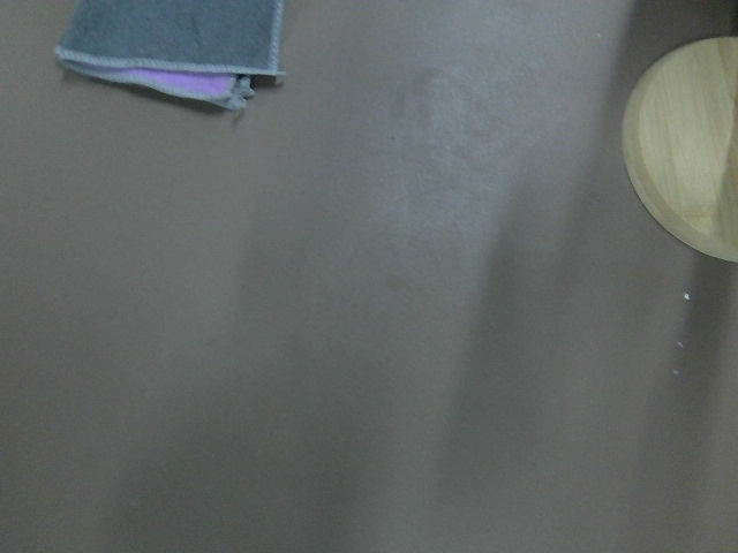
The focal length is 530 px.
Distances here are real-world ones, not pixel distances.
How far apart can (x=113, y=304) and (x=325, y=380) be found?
132mm

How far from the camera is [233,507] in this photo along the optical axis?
0.292 meters

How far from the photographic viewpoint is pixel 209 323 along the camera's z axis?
311mm

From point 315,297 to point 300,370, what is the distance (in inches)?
1.70

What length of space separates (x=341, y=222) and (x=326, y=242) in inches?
0.61

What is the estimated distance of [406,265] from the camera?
323 millimetres

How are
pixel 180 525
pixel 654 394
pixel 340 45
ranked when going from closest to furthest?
pixel 180 525
pixel 654 394
pixel 340 45

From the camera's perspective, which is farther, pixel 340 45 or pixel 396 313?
pixel 340 45

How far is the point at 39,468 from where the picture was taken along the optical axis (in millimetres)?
292

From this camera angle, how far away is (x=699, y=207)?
325 millimetres

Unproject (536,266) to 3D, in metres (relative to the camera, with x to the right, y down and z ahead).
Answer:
(0.102, -0.005, 0.326)

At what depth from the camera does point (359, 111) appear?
34.1cm

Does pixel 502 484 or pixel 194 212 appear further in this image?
pixel 194 212

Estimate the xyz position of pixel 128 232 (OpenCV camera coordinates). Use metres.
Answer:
(-0.145, -0.026, 0.320)

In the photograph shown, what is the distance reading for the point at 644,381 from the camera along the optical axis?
1.030 feet

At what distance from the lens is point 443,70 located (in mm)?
350

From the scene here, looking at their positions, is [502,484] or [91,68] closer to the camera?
[502,484]

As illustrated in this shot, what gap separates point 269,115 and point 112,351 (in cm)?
17.1

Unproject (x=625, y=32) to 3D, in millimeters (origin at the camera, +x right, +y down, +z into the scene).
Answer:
(173, -164, 360)

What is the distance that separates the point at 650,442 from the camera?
12.09 inches

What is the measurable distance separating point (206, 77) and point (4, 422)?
9.14 inches

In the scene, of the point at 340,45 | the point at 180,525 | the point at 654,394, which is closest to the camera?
the point at 180,525

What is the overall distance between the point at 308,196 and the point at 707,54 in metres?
0.276
